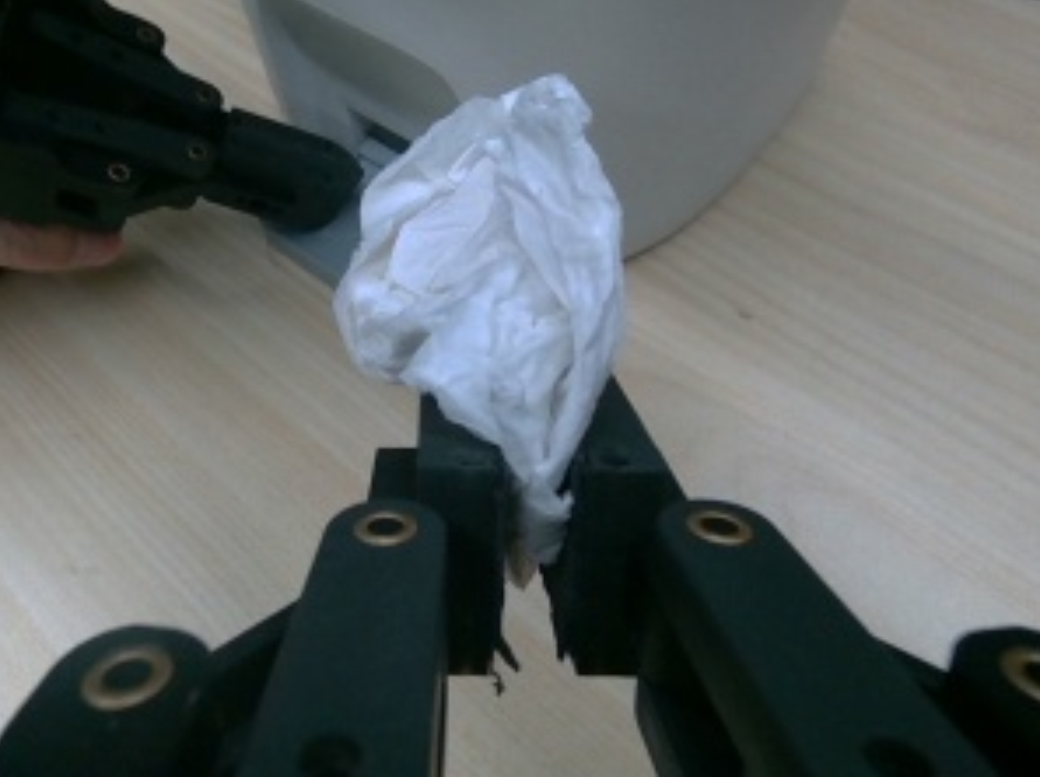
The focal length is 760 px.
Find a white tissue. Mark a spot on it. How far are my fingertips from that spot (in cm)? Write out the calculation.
Where the fingertips would meet: at (503, 400), depth ≈ 11.2 cm
White tissue: at (484, 281), depth ≈ 8.9 cm
Forward = object depth − fingertip depth = 8.9 − 11.2 = -2.3 cm
Right of the fingertips ≈ -0.4 cm
Down from the fingertips ≈ -1.5 cm
Total distance = √(forward² + right² + down²) = √((-2.3)² + (-0.4)² + (-1.5)²) = 2.8 cm
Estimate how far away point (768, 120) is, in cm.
23.0
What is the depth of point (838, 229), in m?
0.236
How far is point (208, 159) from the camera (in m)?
0.197
